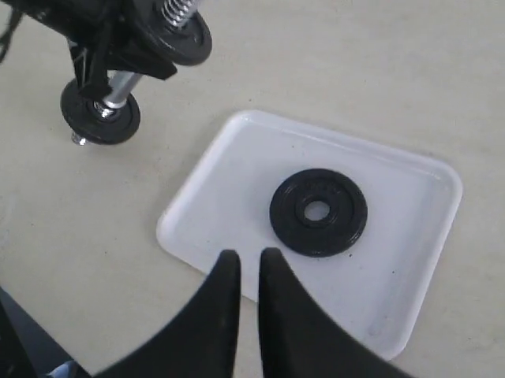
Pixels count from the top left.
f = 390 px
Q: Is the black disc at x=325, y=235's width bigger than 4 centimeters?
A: Yep
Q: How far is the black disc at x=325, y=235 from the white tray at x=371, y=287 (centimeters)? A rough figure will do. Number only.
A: 6
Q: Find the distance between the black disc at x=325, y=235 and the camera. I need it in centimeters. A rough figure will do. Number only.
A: 36
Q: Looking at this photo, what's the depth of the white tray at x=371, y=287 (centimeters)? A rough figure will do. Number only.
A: 34
